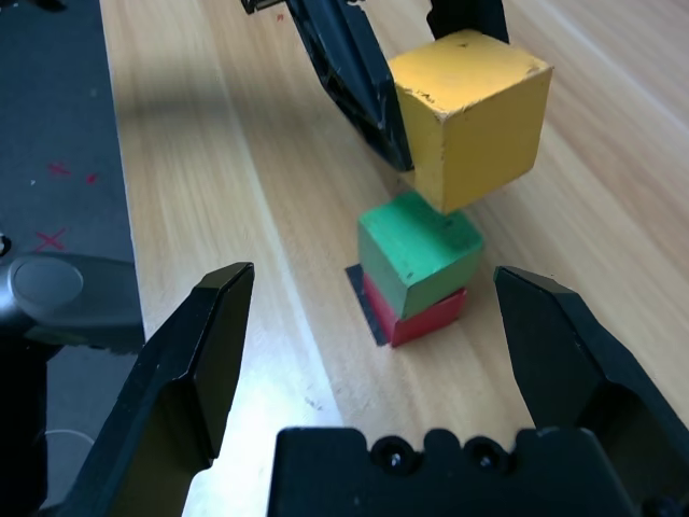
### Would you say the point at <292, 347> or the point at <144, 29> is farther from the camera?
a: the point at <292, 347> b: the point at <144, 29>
b

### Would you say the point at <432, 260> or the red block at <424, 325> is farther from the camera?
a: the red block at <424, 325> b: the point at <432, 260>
a

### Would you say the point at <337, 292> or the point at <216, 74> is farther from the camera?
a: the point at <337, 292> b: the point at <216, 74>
b

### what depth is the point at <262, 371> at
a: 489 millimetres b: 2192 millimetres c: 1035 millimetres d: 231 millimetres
d

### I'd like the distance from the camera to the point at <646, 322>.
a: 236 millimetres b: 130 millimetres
a

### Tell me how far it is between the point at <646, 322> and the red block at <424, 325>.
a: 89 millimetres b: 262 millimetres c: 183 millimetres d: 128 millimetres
d

